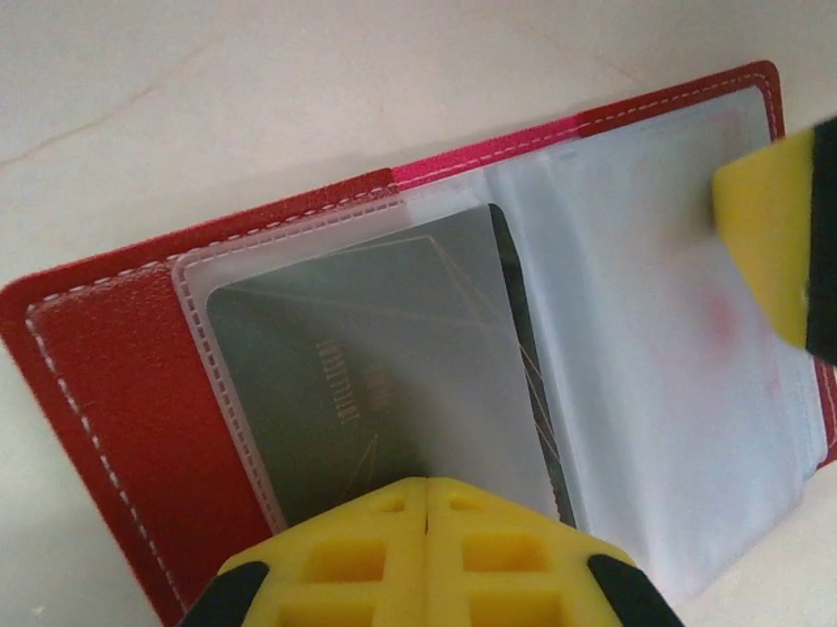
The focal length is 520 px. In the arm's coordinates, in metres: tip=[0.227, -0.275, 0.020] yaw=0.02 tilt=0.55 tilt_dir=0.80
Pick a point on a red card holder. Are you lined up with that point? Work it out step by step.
Red card holder: at (94, 329)
Spot straight below the gripper: (424, 501)
Offset right in the picture: about -0.050 m
Offset up in the picture: about 0.034 m
Picture right, in the arm's axes = (cos(yaw), sin(yaw)) = (cos(0.02), sin(0.02)) = (1.000, 0.020)
Picture up, in the arm's axes = (-sin(yaw), cos(yaw)) = (-0.020, 1.000)
Move = offset right * picture right + offset up * picture up = -0.050 * (1.000, 0.020) + 0.034 * (-0.020, 1.000) = (-0.051, 0.033) m
Target = tip + move = (0.227, -0.275) + (-0.051, 0.033) = (0.176, -0.242) m
Distance to move = sqrt((-0.051)^2 + 0.033^2) = 0.061 m
Lined up (within 0.02 m)? 0.061 >= 0.02, so no
